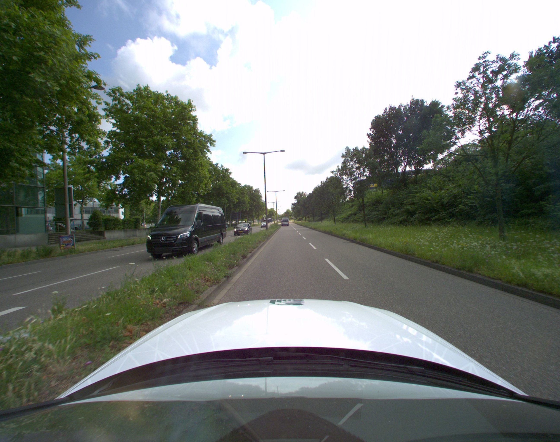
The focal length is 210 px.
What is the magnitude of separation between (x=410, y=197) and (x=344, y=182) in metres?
6.71

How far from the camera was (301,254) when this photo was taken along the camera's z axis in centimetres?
960

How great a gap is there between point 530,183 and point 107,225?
41347 mm

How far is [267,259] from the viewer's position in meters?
8.46

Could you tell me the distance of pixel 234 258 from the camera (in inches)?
277

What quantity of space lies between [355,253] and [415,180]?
21.8 metres

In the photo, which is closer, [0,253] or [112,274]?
[112,274]

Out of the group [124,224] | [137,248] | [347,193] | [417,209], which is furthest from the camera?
[124,224]

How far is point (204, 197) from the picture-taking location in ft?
123

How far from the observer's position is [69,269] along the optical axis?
8.11m

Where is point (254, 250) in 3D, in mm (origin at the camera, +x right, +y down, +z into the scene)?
(-1426, 1449, 10114)

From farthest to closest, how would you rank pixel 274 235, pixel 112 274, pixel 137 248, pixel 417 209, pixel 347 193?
1. pixel 347 193
2. pixel 274 235
3. pixel 417 209
4. pixel 137 248
5. pixel 112 274

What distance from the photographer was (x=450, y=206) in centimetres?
1412

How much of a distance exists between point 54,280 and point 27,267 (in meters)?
5.55

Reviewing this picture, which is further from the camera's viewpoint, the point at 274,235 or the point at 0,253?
the point at 274,235

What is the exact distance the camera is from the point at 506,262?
493cm

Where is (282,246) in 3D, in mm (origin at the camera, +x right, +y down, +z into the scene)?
(-60, 1588, 12582)

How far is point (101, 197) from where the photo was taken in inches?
1469

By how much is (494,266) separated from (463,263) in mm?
866

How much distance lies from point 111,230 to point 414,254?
35.1 meters

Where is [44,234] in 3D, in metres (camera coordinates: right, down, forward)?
(-23.05, 1.43, 20.19)

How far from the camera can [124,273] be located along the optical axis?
22.2 ft

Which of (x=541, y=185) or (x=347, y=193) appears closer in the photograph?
(x=541, y=185)
